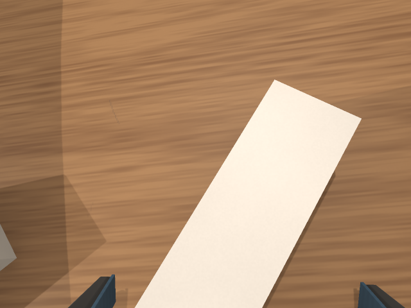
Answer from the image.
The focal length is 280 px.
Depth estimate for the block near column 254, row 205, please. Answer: 92 millimetres
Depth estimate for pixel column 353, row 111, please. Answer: 132 millimetres
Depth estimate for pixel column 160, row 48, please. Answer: 157 millimetres
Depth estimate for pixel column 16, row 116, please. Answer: 156 millimetres
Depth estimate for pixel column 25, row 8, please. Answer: 179 millimetres
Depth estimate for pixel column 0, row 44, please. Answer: 173 millimetres
